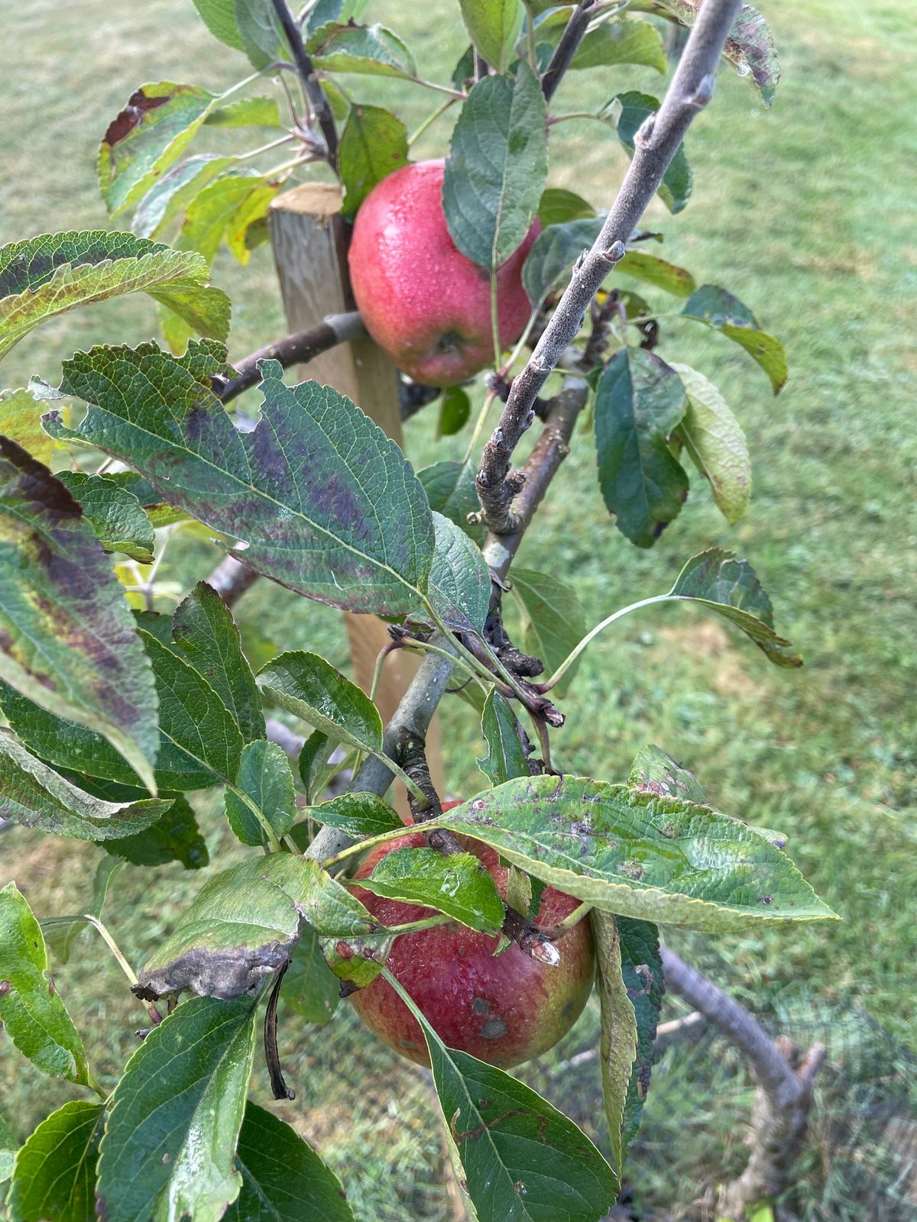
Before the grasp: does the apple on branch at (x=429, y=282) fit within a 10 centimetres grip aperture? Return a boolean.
true

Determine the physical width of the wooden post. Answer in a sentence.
The real-world width of the wooden post is close to 4.2 centimetres.

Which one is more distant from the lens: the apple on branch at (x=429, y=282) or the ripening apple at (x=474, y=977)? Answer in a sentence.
Checking the apple on branch at (x=429, y=282) against the ripening apple at (x=474, y=977), the farther from the camera turns out to be the apple on branch.

